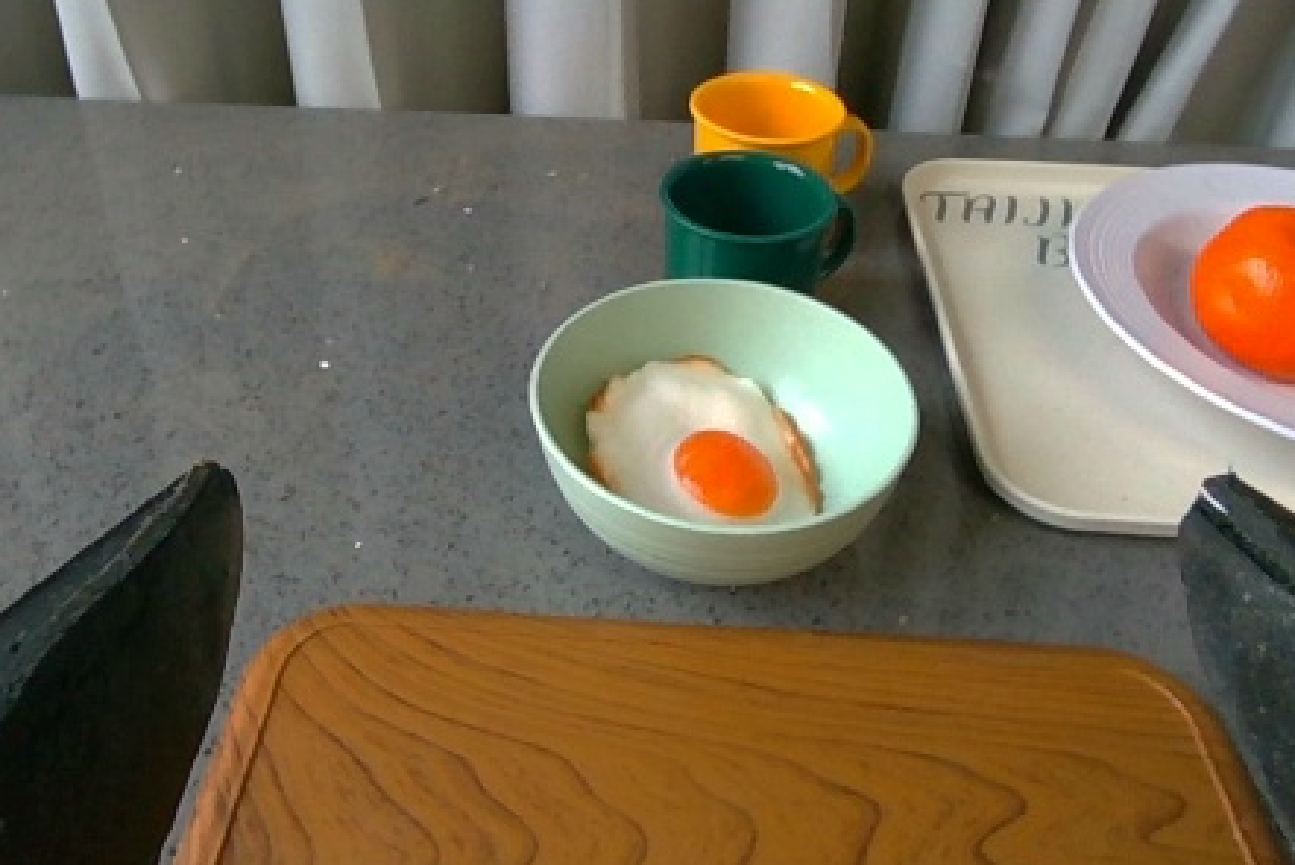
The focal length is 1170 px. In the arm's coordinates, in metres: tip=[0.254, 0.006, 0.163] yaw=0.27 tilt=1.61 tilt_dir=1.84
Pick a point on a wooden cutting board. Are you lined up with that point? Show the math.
Wooden cutting board: at (716, 787)
Going straight down, the gripper lands: below the image
Offset right in the image: about 0.031 m
Offset up in the image: about 0.138 m
Image right, in the arm's axes = (cos(yaw), sin(yaw)) = (cos(0.27), sin(0.27)) = (0.964, 0.267)
Image up, in the arm's axes = (-sin(yaw), cos(yaw)) = (-0.267, 0.964)
Move = offset right * image right + offset up * image up = 0.031 * (0.964, 0.267) + 0.138 * (-0.267, 0.964) = (-0.007, 0.141) m
Goal = tip + move = (0.254, 0.006) + (-0.007, 0.141) = (0.247, 0.147) m
Length of the move = sqrt((-0.007)^2 + 0.141^2) = 0.141 m
Lined up (within 0.02 m)? 0.141 >= 0.02, so no
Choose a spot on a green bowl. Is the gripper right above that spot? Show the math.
Green bowl: at (848, 423)
Going straight down, the gripper lands: below the image
Offset right in the image: about 0.088 m
Offset up in the image: about 0.270 m
Image right, in the arm's axes = (cos(yaw), sin(yaw)) = (cos(0.27), sin(0.27)) = (0.964, 0.267)
Image up, in the arm's axes = (-sin(yaw), cos(yaw)) = (-0.267, 0.964)
Move = offset right * image right + offset up * image up = 0.088 * (0.964, 0.267) + 0.270 * (-0.267, 0.964) = (0.013, 0.284) m
Goal = tip + move = (0.254, 0.006) + (0.013, 0.284) = (0.267, 0.290) m
Length of the move = sqrt(0.013^2 + 0.284^2) = 0.284 m
Lined up (within 0.02 m)? 0.284 >= 0.02, so no
